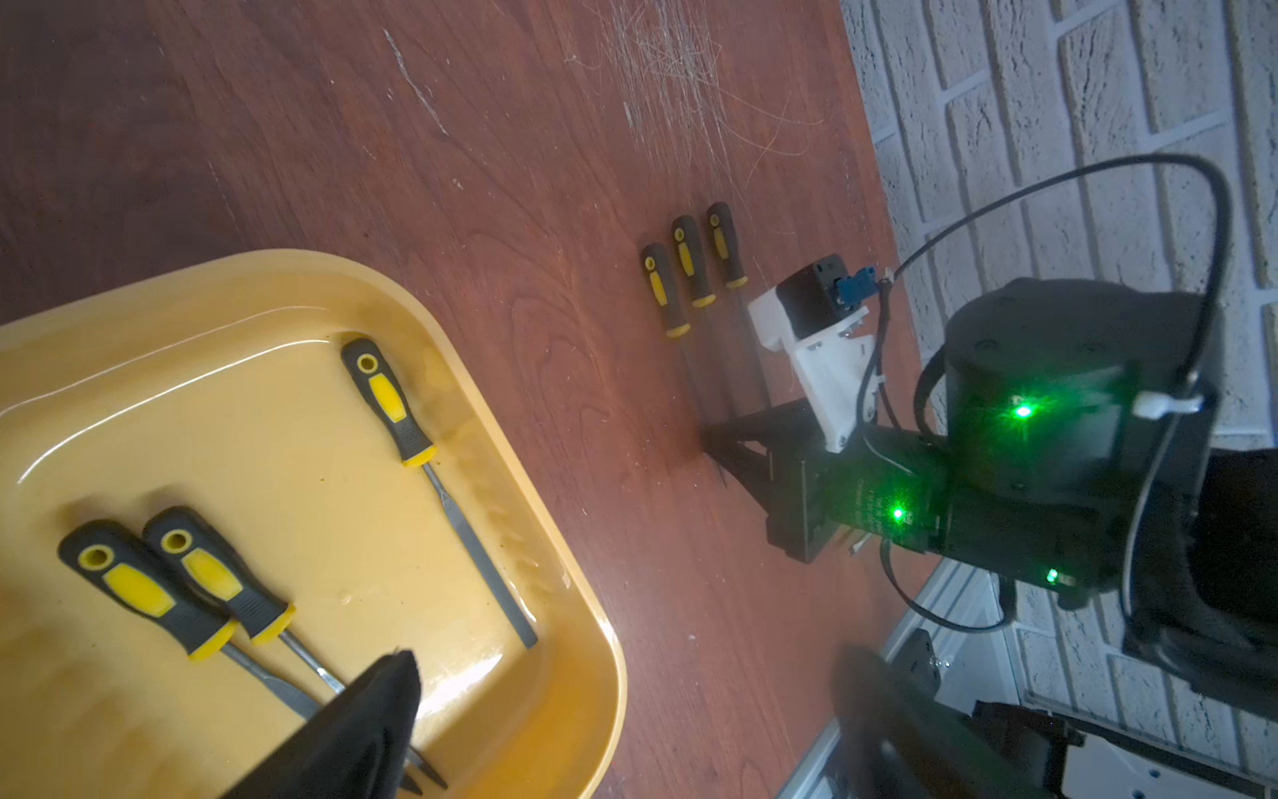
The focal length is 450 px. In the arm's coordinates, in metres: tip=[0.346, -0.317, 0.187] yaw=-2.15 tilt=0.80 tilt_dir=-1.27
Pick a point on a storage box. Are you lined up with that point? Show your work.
Storage box: pixel (277, 429)
Spot straight below the gripper: (453, 545)
Gap right in the picture: about -0.077 m
Gap up in the picture: about 0.054 m
Picture right, in the arm's axes = (cos(yaw), sin(yaw)) = (cos(-2.15), sin(-2.15)) = (-0.547, -0.837)
Picture up, in the arm's axes = (-sin(yaw), cos(yaw)) = (0.837, -0.547)
Move = gap right * picture right + gap up * picture up = -0.077 * (-0.547, -0.837) + 0.054 * (0.837, -0.547) = (0.087, 0.035) m
Goal = tip + move = (0.346, -0.317) + (0.087, 0.035) = (0.433, -0.282) m
Length of the move = sqrt(0.087^2 + 0.035^2) = 0.094 m
Lined up (within 0.02 m)? 0.094 >= 0.02, so no
